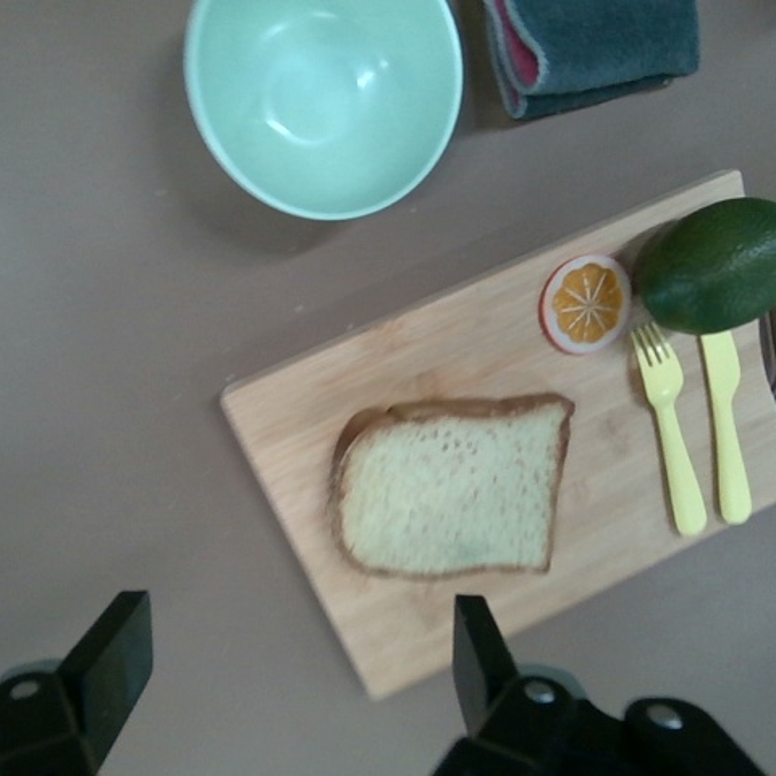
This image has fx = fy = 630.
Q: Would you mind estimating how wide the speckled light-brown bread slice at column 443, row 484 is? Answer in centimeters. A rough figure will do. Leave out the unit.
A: 14
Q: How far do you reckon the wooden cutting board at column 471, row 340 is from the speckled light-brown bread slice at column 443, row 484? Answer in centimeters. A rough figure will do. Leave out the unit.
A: 9
